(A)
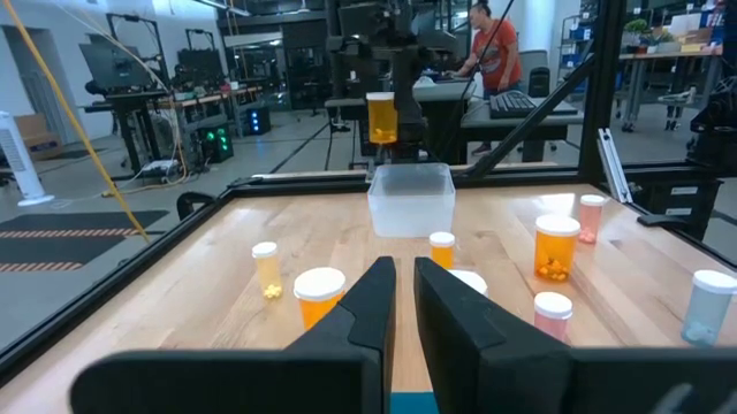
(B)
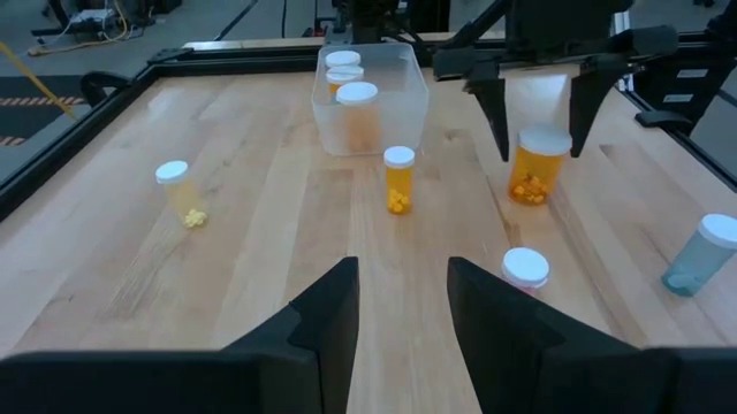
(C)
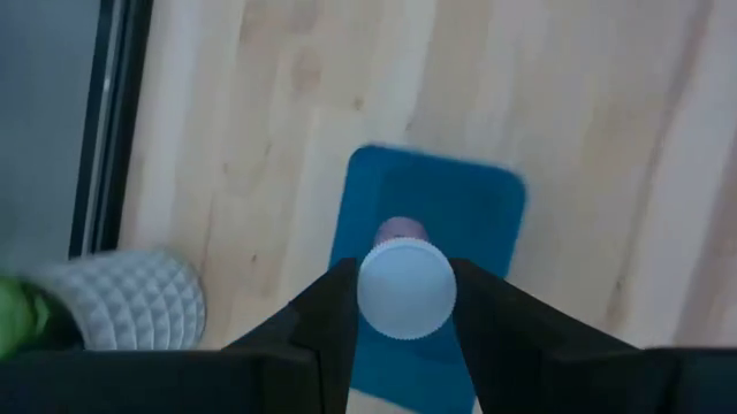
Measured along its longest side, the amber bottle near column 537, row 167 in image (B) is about 7.3 centimetres.
